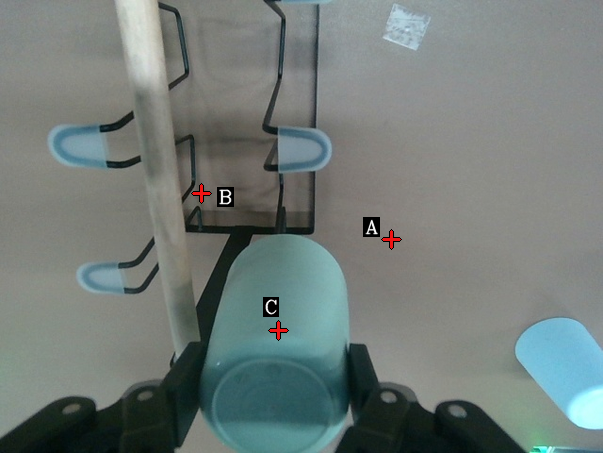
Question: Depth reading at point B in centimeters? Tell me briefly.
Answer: It's roughly 33.4 cm from the lens.

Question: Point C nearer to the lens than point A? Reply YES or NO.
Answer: YES

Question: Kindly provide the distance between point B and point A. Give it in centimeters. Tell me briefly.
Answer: Just about 18.3 cm.

